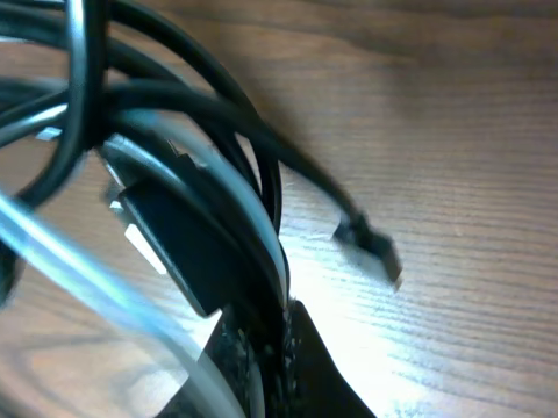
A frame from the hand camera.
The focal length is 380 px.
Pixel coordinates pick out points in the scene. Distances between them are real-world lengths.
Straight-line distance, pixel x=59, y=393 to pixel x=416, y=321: 25.6 centimeters.
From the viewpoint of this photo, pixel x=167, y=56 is 22.4 centimeters away.
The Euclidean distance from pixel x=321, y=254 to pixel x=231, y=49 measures 12.2 centimeters.
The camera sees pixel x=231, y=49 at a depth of 20.4 centimeters.
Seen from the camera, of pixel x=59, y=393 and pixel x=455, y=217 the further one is pixel x=59, y=393.
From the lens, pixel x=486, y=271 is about 19.0 centimeters away.
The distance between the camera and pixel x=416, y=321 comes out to 20.1 centimeters.
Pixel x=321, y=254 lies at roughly 20.8 centimeters from the camera.
